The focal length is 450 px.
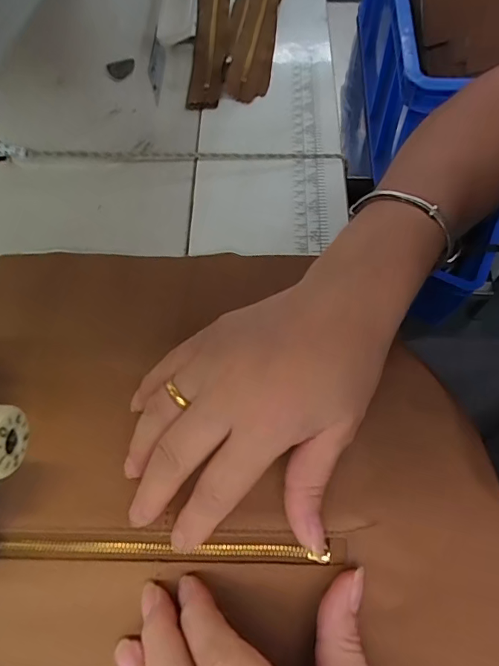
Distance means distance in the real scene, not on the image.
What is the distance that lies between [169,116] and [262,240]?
143mm

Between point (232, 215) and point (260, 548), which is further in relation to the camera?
point (232, 215)

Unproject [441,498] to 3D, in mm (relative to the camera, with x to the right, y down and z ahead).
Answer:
(98, 84, 229)

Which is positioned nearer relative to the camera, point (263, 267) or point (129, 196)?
point (263, 267)

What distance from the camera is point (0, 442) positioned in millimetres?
125

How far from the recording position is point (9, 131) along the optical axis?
0.31m

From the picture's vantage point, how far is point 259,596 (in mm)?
219

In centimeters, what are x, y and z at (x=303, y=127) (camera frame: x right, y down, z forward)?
(4.2, -16.3, 34.4)

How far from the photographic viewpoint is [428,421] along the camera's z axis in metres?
0.25

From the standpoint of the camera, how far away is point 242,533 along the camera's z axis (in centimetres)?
22.7

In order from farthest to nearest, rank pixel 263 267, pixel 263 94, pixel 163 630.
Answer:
pixel 263 94, pixel 263 267, pixel 163 630

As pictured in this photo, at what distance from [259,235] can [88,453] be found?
0.17m

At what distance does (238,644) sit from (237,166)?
0.28 meters

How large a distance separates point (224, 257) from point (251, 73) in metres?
0.18

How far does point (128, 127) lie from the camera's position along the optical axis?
31.3 cm

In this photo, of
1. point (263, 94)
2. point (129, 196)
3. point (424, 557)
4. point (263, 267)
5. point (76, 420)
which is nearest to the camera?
point (424, 557)

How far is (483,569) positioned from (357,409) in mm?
99

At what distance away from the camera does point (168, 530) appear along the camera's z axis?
0.757 ft

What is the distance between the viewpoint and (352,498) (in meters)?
0.23

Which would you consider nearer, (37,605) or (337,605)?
(337,605)

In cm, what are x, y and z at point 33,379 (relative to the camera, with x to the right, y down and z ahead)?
(-12.5, 2.7, 26.6)

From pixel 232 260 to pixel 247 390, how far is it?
0.393 ft

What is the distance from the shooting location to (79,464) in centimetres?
24.5
